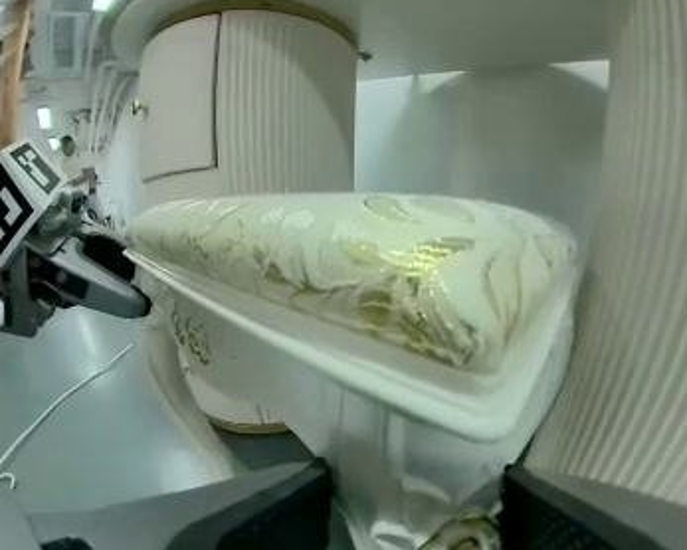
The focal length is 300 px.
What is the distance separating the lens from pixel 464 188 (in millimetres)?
581

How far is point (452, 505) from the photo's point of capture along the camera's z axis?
0.207 feet

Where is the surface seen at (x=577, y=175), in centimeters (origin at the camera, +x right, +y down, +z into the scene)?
(39.0, -19.3, 41.8)

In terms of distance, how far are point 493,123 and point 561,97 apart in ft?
0.442

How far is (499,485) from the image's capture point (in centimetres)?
6.5

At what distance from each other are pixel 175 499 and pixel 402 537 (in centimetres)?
6.6

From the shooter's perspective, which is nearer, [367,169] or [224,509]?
[224,509]

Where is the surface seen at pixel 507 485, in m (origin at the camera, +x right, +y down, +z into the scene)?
(0.045, 0.060, 0.064)

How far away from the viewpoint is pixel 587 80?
37.6 centimetres

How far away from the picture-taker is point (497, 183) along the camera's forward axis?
53.3cm

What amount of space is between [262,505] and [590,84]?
66.2 centimetres

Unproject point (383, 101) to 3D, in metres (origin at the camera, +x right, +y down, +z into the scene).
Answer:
(0.069, -0.367, 0.604)

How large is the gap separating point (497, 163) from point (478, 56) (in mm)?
200

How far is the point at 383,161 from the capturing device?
0.637 m

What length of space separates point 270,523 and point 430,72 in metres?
0.706

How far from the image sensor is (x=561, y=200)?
447mm

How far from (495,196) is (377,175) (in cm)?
25.7

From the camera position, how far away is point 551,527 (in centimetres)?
4.5

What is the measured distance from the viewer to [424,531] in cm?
6.5
